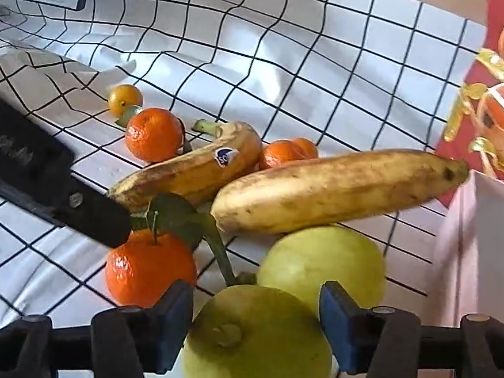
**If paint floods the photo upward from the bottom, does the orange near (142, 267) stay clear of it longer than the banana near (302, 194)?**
no

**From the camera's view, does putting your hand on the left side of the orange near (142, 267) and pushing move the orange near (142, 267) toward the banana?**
yes

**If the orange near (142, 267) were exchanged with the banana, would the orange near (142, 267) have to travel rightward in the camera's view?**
yes

